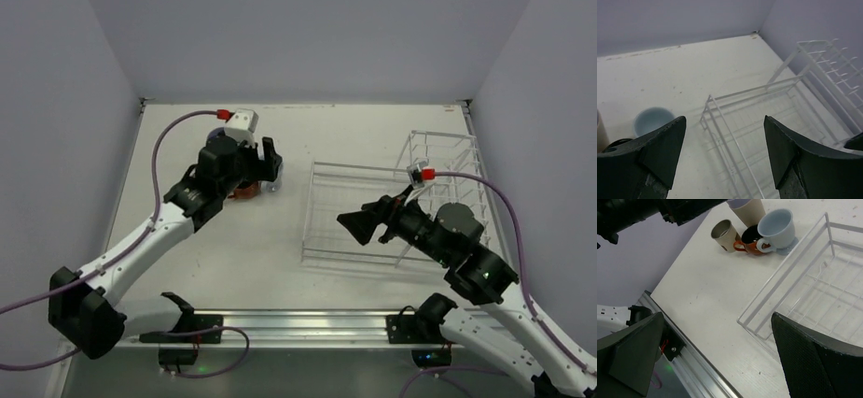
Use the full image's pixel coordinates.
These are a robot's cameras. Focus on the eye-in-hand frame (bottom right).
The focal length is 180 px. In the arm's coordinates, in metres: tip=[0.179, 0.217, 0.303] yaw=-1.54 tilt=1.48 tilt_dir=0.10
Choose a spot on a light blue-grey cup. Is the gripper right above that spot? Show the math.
Light blue-grey cup: pixel (777, 228)
Where the gripper would land: (803, 366)
Error right in the picture ≈ 0.027 m (measured parallel to the ground, though from here the point appears left of the landing spot)
Error up in the picture ≈ 0.326 m
Picture right, in the arm's axes = (cos(yaw), sin(yaw)) = (cos(-1.54), sin(-1.54)) = (0.031, -1.000)
Picture up, in the arm's axes = (-sin(yaw), cos(yaw)) = (1.000, 0.031)
Move = error right × picture right + error up × picture up = 0.027 × (0.031, -1.000) + 0.326 × (1.000, 0.031) = (0.327, -0.017) m
Goal = tip + move = (0.179, 0.217) + (0.327, -0.017) = (0.506, 0.200) m
Distance to move = √(0.327² + (-0.017)²) = 0.327 m
Lined up (within 0.02 m)? 0.327 ≥ 0.02, so no
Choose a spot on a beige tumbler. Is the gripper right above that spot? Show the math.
Beige tumbler: pixel (723, 236)
Where the gripper would land: (803, 366)
Error right in the picture ≈ -0.122 m
Error up in the picture ≈ 0.368 m
Picture right, in the arm's axes = (cos(yaw), sin(yaw)) = (cos(-1.54), sin(-1.54)) = (0.031, -1.000)
Picture up, in the arm's axes = (-sin(yaw), cos(yaw)) = (1.000, 0.031)
Move = error right × picture right + error up × picture up = -0.122 × (0.031, -1.000) + 0.368 × (1.000, 0.031) = (0.364, 0.133) m
Goal = tip + move = (0.179, 0.217) + (0.364, 0.133) = (0.543, 0.350) m
Distance to move = √(0.364² + 0.133²) = 0.388 m
Lined up (within 0.02 m)? 0.388 ≥ 0.02, so no
